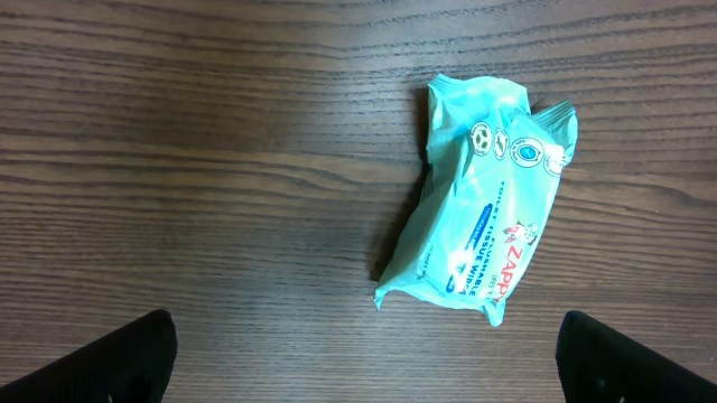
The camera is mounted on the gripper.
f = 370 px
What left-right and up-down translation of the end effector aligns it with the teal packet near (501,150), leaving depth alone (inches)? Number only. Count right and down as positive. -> 2.5, -0.9
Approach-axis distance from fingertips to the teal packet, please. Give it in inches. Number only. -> 3.3
